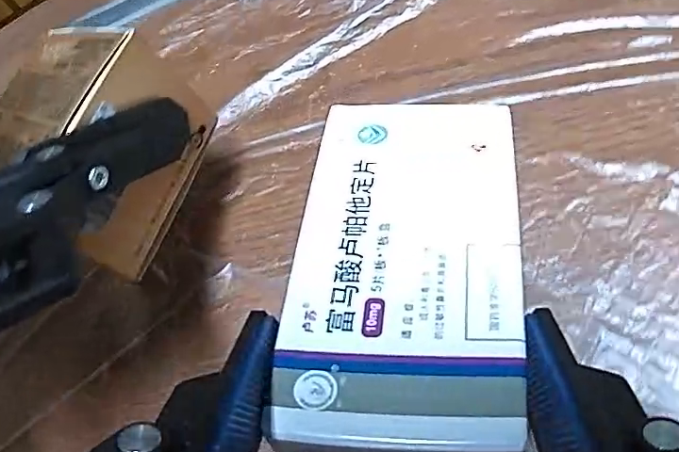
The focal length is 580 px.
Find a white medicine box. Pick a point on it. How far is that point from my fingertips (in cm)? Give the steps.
Where the fingertips would meet: at (408, 350), depth ≈ 12.9 cm
White medicine box: at (413, 251), depth ≈ 11.9 cm
Forward = object depth - fingertip depth = 11.9 - 12.9 = -1.0 cm
Right of the fingertips ≈ 0.1 cm
Down from the fingertips ≈ -2.4 cm
Distance = √(forward² + right² + down²) = √((-1.0)² + 0.1² + (-2.4)²) = 2.6 cm
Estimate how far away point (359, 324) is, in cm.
11.1
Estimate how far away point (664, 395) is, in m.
0.12
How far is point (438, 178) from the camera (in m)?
0.13
